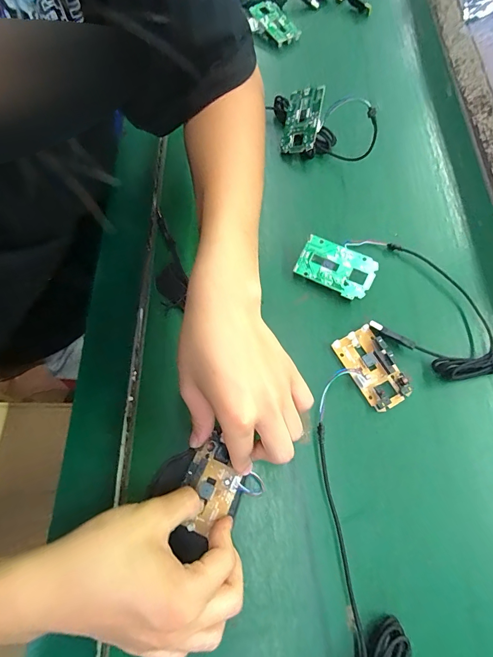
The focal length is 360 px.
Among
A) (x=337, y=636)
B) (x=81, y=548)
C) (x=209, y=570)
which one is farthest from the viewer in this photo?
(x=337, y=636)

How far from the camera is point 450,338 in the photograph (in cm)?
37.6

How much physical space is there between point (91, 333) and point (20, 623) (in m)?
0.228

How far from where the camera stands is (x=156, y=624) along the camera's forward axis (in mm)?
209

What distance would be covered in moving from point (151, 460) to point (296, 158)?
387 mm

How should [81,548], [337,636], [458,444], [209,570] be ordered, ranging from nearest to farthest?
[81,548] → [209,570] → [337,636] → [458,444]

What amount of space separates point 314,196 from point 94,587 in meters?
0.429

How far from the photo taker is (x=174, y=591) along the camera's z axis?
212 mm

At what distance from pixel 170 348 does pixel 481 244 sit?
373 millimetres

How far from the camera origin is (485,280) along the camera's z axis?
1.312ft

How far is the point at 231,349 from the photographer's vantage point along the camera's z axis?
252 mm

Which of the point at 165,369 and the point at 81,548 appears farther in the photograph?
the point at 165,369

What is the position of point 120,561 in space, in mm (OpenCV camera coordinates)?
(-74, 138, 213)

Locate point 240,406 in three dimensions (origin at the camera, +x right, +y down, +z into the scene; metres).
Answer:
(-0.004, 0.053, 0.245)

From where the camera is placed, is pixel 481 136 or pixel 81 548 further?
pixel 481 136

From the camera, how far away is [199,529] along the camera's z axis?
0.293m

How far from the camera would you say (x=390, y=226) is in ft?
1.388

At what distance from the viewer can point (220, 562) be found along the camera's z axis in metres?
0.244

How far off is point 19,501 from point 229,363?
33.1cm

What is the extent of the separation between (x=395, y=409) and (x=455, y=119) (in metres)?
0.432

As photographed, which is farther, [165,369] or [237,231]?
[165,369]

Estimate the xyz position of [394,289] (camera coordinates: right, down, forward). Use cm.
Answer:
(16.2, -4.3, 39.5)

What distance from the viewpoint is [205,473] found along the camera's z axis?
0.309 m
